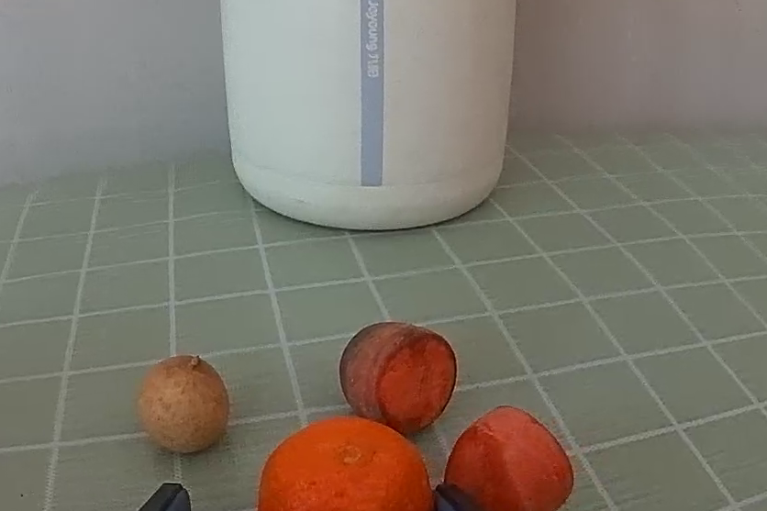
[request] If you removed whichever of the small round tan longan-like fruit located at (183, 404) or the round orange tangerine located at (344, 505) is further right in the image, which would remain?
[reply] The small round tan longan-like fruit.
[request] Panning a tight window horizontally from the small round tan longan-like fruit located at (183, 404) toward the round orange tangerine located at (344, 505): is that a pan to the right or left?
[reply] Right.
